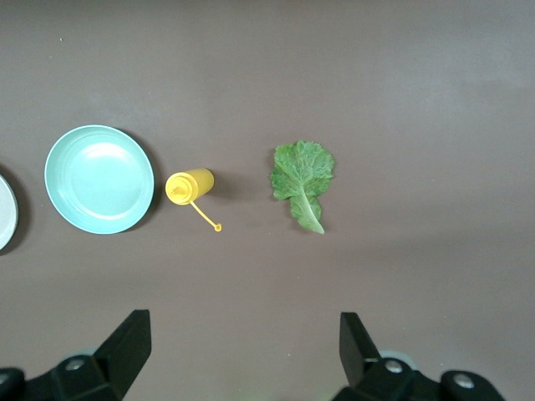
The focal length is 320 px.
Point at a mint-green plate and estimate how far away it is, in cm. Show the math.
Location: (99, 175)
Endpoints: (44, 179), (153, 179)
Span in pixels = 153 - 44 = 109 px
Actual span: about 19.9 cm
Depth = focal length * actual span / span in pixels = 320 * 19.9 / 109 = 58.4 cm
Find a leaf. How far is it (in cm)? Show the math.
Location: (302, 175)
Endpoints: (295, 217), (307, 141)
Span in pixels = sqrt((307 - 295)^2 + (217 - 141)^2) = 77 px
Actual span: about 14.0 cm
Depth = focal length * actual span / span in pixels = 320 * 14.0 / 77 = 58.2 cm
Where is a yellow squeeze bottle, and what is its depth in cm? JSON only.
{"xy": [185, 187], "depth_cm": 45.7}
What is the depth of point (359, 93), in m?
0.577
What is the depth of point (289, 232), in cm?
62.3
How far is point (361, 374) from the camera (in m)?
0.114
